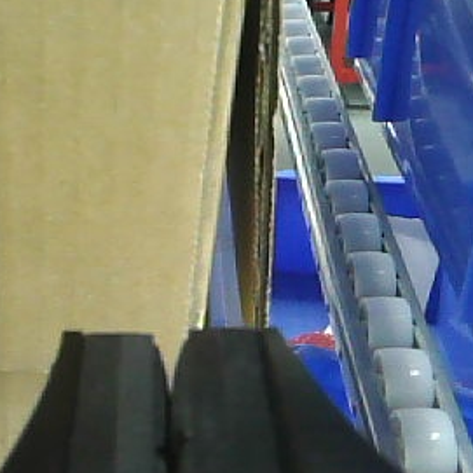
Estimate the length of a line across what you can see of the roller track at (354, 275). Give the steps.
Actual span ≈ 4.6 cm
Edge pixels: (323, 287), (401, 258)
Span in pixels = √((401 - 323)² + (287 - 258)²) = 83 px
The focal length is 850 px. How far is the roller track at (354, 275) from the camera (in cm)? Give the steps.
Depth = focal length · actual span / span in pixels = 850 · 4.6 / 83 = 47.1 cm
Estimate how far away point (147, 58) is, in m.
0.17
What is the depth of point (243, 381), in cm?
9.4
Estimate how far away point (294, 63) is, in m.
0.66
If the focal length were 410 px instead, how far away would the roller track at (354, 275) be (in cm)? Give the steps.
Depth = focal length · actual span / span in pixels = 410 · 4.6 / 83 = 22.7 cm
